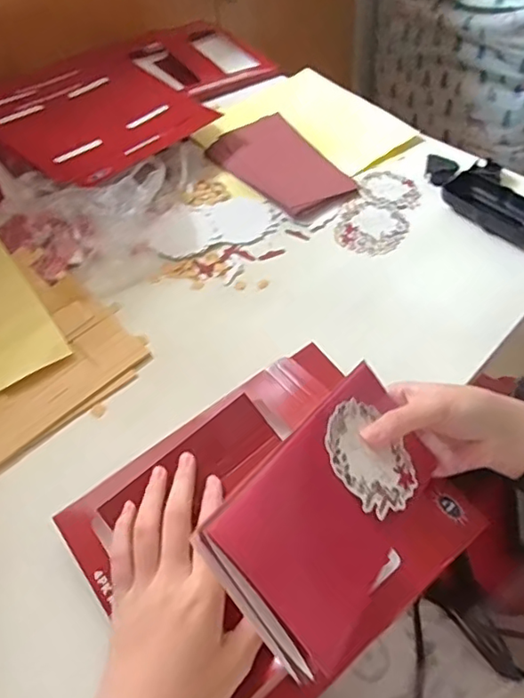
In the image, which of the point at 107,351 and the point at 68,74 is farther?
the point at 68,74

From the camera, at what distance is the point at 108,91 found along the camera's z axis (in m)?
0.737

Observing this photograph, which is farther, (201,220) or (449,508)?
(201,220)

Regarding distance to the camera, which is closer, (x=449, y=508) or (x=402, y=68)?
(x=449, y=508)

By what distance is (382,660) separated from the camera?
0.462 metres

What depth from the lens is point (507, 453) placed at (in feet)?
1.230

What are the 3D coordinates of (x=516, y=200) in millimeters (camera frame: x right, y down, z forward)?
(271, -158, 578)

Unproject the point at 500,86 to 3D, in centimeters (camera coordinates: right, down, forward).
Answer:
(55.1, -60.8, 124.8)

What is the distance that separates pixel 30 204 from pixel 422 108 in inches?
42.71

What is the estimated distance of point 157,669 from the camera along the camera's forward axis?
0.300 m

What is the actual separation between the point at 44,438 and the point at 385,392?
274 mm

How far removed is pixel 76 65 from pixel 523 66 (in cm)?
95.7

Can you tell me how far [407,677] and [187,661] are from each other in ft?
0.781

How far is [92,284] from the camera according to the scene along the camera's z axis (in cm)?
55.9

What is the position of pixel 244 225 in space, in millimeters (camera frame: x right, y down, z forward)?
(-19, -134, 606)

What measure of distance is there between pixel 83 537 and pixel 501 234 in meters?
0.478

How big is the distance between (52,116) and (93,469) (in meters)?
0.478

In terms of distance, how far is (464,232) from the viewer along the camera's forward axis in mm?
573

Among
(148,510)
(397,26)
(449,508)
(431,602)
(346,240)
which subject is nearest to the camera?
(148,510)

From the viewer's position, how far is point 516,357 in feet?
3.578

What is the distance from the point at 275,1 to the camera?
1.307 meters

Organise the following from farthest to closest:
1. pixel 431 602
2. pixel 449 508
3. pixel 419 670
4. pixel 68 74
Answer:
pixel 68 74
pixel 431 602
pixel 419 670
pixel 449 508

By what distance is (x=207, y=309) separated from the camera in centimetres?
54.2
